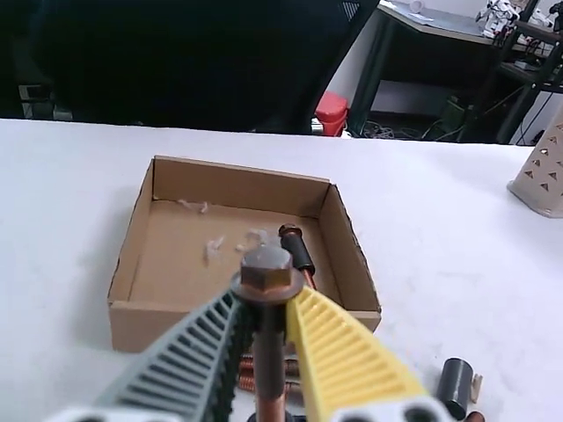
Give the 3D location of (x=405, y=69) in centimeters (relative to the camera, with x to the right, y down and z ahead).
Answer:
(55.9, -63.4, 179.2)

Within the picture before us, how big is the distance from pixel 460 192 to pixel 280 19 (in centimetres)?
32.6

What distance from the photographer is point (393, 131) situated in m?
1.912

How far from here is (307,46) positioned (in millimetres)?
579

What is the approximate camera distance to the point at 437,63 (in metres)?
1.794

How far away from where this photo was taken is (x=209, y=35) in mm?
523

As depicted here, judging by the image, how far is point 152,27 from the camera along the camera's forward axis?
499 mm

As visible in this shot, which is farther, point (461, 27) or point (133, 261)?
point (461, 27)

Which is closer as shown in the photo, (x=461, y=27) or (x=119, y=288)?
(x=119, y=288)

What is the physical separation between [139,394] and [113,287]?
144 mm

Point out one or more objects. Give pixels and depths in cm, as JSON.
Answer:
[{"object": "copper bolt", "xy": [266, 272], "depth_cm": 11.1}]

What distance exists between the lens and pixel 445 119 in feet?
6.080

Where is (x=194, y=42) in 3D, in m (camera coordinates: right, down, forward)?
(-0.114, -0.222, 0.524)

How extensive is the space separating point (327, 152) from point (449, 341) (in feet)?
0.912

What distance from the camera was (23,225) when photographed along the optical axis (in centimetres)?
29.6

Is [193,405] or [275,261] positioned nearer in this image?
[193,405]

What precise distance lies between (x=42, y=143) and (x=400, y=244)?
14.02 inches

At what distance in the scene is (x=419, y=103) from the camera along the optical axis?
1.953m
